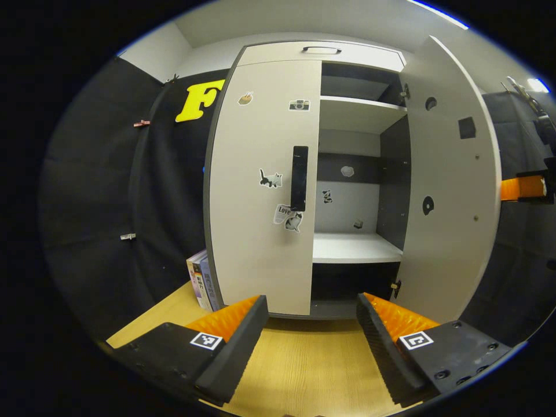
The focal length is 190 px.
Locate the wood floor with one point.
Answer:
[301, 370]

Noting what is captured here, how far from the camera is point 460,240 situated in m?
0.172

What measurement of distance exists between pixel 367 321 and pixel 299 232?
301 millimetres

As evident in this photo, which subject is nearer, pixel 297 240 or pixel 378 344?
pixel 378 344

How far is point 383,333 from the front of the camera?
6.8 centimetres

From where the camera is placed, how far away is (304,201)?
0.349 metres

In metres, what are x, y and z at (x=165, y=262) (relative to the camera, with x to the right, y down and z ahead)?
(-0.671, 0.341, 0.892)

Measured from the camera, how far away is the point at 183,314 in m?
0.526

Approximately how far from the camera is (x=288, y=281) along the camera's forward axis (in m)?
0.417

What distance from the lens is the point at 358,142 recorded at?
599 mm

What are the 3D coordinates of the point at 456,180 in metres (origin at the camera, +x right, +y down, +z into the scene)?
(0.274, -0.054, 0.186)

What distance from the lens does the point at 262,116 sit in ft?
1.251

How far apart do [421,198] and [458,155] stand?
5.90 inches

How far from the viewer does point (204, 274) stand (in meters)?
0.553

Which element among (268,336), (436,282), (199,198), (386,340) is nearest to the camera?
(386,340)

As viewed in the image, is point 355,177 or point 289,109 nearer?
point 289,109

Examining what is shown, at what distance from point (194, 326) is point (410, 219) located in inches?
17.39

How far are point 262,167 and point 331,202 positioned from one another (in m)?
0.352
